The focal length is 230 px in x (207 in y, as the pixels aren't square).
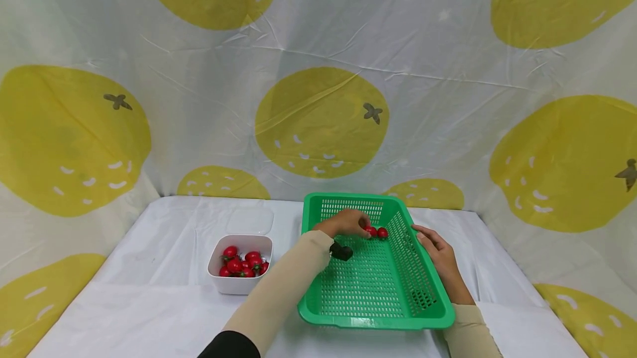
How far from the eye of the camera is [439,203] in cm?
73.2

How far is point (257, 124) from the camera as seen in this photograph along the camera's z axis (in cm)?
56.6

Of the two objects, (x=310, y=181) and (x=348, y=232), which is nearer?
(x=348, y=232)

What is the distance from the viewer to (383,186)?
0.70 meters

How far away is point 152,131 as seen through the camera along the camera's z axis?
59.0 cm

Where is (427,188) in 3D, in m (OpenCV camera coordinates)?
(0.343, 0.033, 0.696)

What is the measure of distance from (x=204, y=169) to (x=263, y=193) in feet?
0.60

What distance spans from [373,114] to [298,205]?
1.227 feet

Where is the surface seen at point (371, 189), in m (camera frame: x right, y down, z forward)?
(0.179, 0.039, 0.710)

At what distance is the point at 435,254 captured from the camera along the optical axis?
479 mm

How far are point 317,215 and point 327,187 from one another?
12.2 centimetres

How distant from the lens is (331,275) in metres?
0.54

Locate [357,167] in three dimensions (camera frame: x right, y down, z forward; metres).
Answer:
(0.125, -0.035, 0.654)

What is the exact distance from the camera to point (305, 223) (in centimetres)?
54.9

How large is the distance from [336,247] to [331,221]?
57 millimetres

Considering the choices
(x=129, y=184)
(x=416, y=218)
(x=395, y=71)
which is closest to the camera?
(x=395, y=71)

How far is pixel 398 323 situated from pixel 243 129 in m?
0.54

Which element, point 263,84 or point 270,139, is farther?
point 270,139

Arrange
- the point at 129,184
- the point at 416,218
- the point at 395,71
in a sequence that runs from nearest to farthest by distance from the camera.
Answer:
the point at 395,71 → the point at 129,184 → the point at 416,218

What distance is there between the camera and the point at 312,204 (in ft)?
1.96

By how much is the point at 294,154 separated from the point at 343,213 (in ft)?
0.76

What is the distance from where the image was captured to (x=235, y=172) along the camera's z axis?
67.1cm

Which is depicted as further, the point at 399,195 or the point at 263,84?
the point at 399,195
